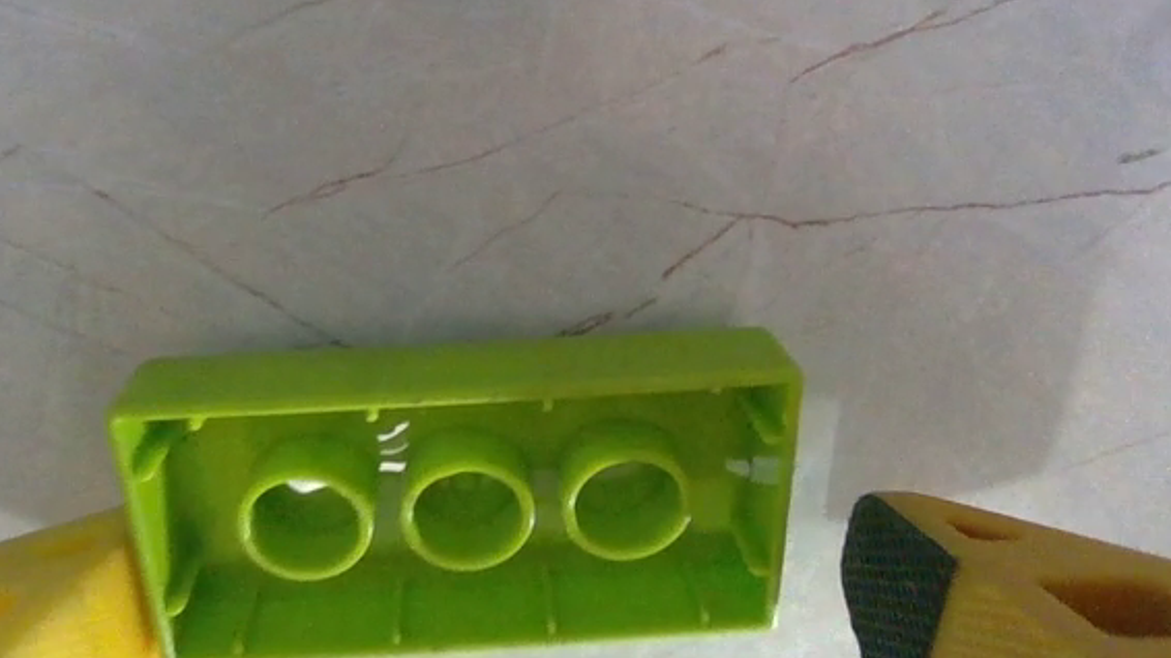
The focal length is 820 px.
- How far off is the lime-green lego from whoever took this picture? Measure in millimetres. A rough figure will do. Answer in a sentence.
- The image puts the lime-green lego at a depth of 84 mm.
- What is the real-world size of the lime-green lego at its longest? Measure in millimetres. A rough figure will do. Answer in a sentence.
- The real-world length of the lime-green lego comes to approximately 63 mm.
